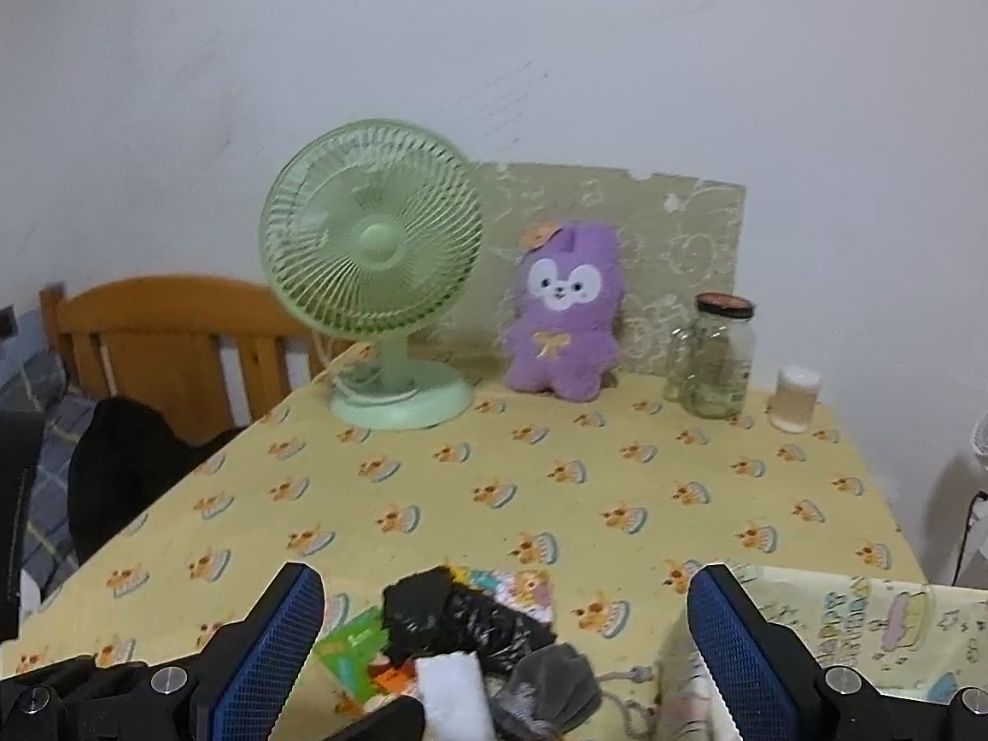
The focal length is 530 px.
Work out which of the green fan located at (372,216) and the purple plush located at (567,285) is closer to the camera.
The green fan sits closer.
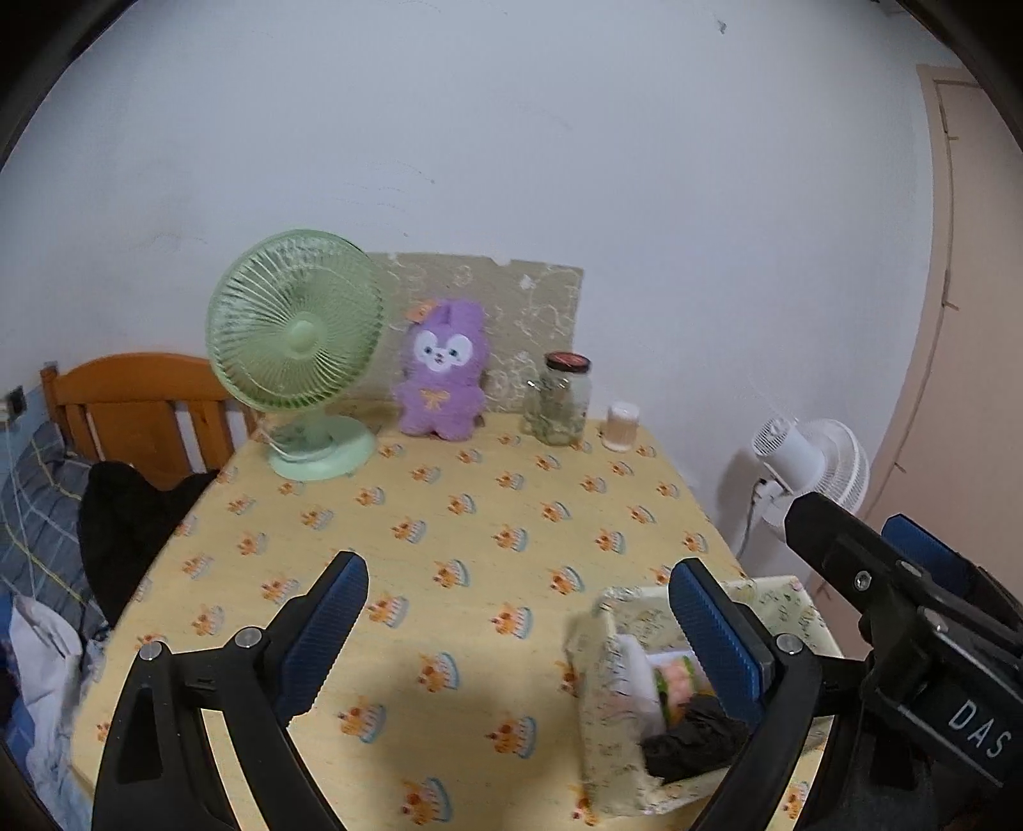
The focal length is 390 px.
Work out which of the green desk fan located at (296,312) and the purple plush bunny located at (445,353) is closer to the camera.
The green desk fan sits closer.
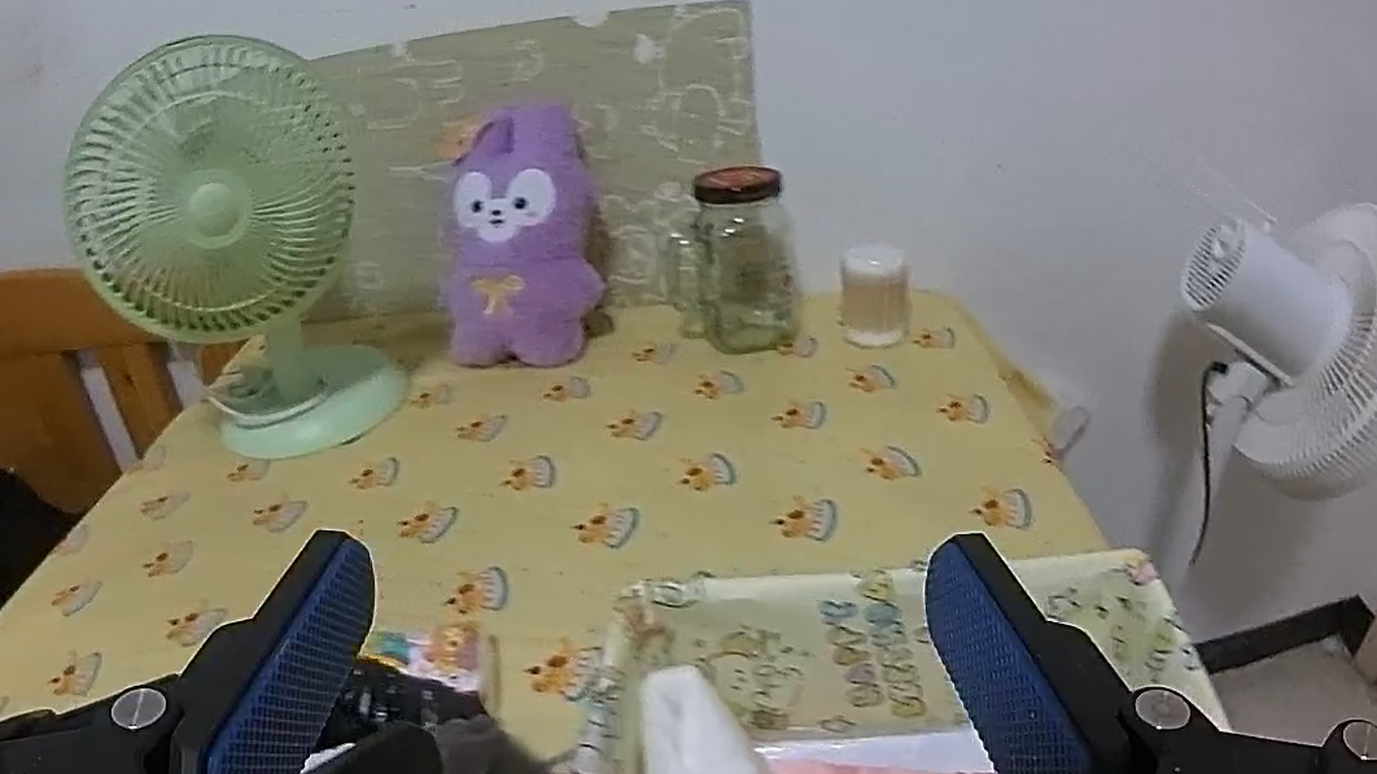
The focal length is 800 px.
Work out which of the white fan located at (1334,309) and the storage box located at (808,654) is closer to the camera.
The storage box sits closer.
